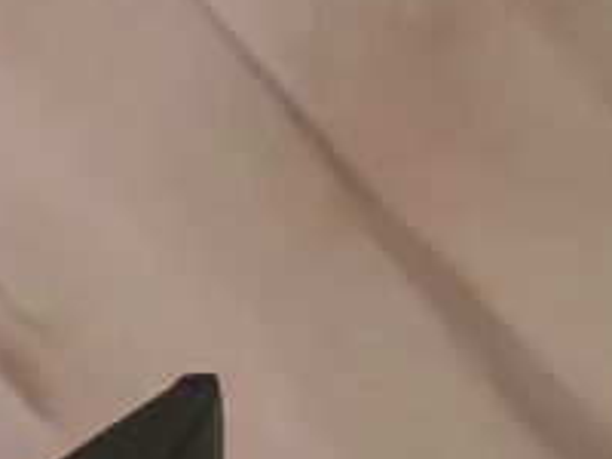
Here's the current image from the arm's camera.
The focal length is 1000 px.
So how far away from us is point (81, 426) in this picture? Tell me briefly. 228 mm, roughly.
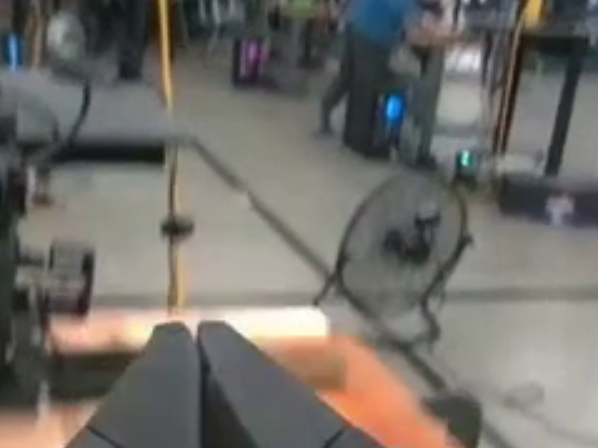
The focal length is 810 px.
So how far away from us is point (499, 41) in this picture? Tell me briefly. 4615 mm, roughly.
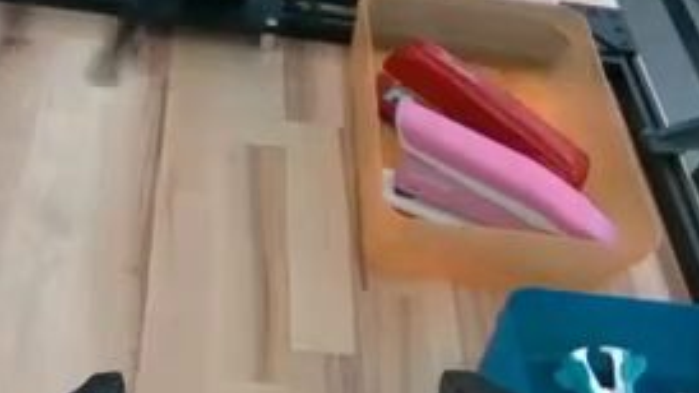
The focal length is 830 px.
So how far away from us is point (552, 95) in this picture? Tell me briefly. 726 mm, roughly.
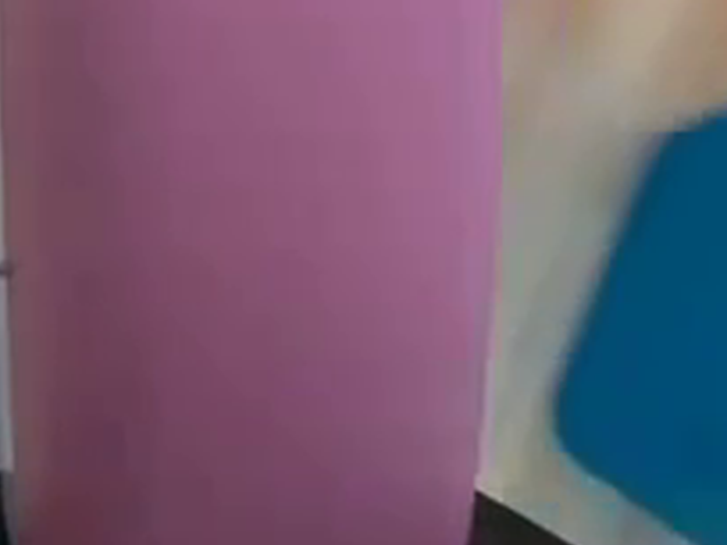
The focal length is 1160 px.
So how far away from us is point (208, 37) in this picture? Tell me briefly. 70 mm, roughly.
